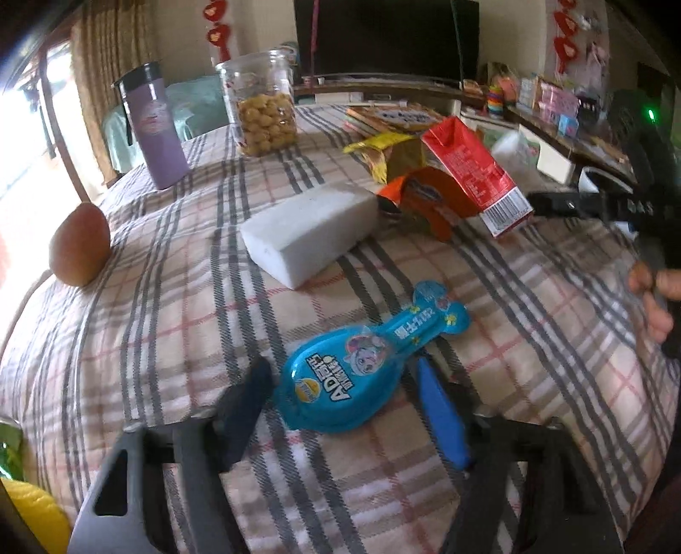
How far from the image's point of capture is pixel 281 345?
129 mm

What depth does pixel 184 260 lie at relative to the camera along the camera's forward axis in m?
0.172

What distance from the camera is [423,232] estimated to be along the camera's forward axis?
0.180m

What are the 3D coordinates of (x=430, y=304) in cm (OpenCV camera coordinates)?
(4.6, 0.6, 13.4)

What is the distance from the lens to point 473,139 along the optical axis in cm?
13.4

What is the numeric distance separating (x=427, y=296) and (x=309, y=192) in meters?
0.101

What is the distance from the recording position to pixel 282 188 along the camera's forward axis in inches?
9.48

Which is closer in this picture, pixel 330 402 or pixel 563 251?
pixel 330 402

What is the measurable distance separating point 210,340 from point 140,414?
0.065 meters

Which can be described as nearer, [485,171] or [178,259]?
[485,171]

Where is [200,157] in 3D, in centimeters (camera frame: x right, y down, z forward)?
(-24.7, -23.1, 35.7)

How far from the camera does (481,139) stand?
0.803ft

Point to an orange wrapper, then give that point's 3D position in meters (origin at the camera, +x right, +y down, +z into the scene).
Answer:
[430,200], at (0.054, -0.057, 0.151)

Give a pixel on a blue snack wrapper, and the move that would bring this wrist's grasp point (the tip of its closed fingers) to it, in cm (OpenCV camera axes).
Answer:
(362,366), offset (0.8, -0.3, -2.1)

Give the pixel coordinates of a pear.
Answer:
[79, 243]

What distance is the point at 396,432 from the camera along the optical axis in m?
0.104

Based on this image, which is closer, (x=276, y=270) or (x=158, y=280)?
(x=276, y=270)

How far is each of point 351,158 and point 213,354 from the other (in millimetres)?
255

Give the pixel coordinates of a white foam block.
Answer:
(311, 230)

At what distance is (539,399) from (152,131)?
1.546 feet

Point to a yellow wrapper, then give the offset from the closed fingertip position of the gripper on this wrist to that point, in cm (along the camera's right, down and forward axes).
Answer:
(383, 149), offset (3.2, -15.1, 5.8)

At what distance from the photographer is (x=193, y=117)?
1.188 metres

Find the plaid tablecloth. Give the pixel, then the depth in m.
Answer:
(170, 319), 0.139 m
